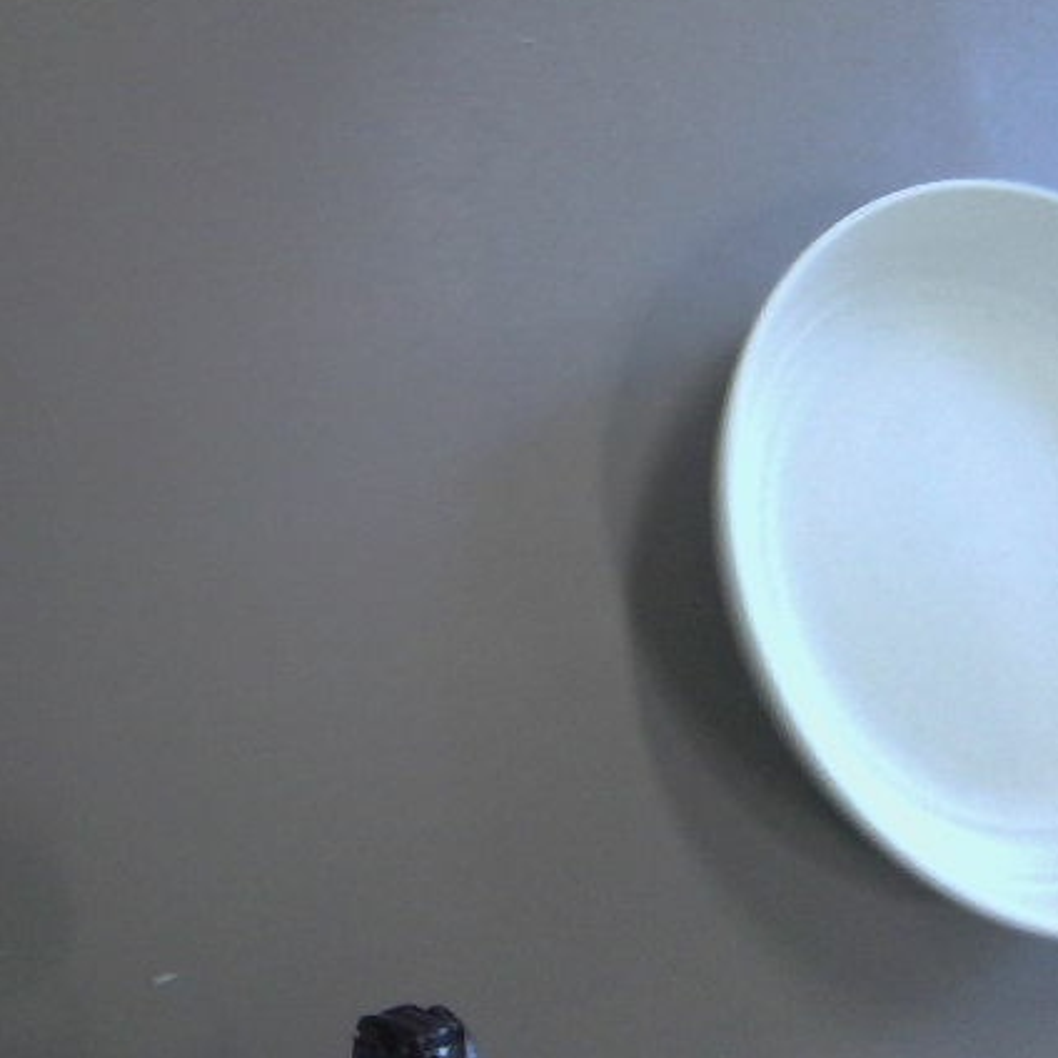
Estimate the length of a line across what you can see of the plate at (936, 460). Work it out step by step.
Actual size ≈ 18.7 cm
Edge pixels: (935, 183), (935, 887)
Size in the image = 887 - 183 = 704 px
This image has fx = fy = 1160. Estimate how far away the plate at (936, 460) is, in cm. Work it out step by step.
Depth = focal length × actual size / size in the image = 1160 × 18.7 / 704 = 30.8 cm
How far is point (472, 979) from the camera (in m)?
0.256
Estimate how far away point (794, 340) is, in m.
0.312
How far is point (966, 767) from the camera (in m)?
0.303
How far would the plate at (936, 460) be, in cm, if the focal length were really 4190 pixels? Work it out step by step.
Depth = focal length × actual size / size in the image = 4190 × 18.7 / 704 = 111.3 cm
